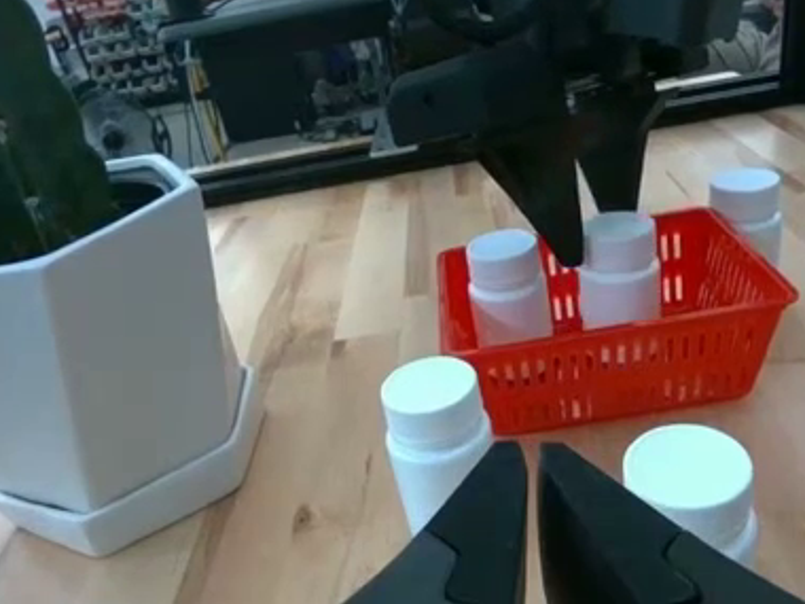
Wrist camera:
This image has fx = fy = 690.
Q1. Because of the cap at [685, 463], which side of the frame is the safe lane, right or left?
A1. Left.

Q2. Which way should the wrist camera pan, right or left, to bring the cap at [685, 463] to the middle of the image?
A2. Right.

